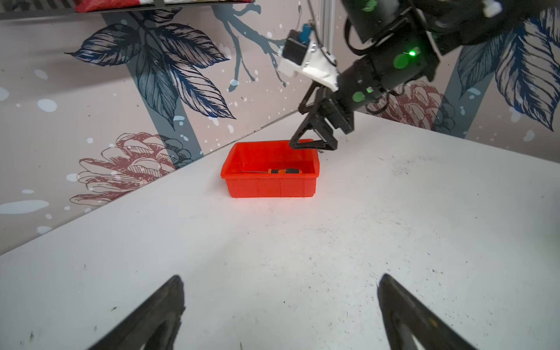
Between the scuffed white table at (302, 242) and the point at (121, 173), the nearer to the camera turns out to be the scuffed white table at (302, 242).
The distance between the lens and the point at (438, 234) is 12.6 in.
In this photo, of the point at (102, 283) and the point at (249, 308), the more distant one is the point at (102, 283).
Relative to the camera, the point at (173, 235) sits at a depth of 14.4 in.
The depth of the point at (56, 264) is 13.3 in.
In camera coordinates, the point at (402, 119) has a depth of 26.9 in.
